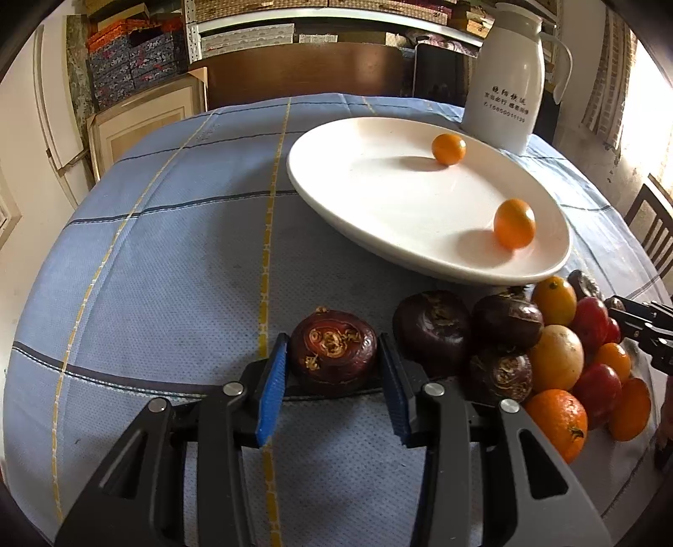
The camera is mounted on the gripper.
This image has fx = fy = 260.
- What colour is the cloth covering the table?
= The tablecloth is blue.
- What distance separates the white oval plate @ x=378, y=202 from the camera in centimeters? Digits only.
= 19.5
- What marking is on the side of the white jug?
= Dark printed characters with a line of digits below
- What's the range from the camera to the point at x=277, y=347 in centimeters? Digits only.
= 10.6
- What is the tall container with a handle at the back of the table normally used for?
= Holding and pouring drinks
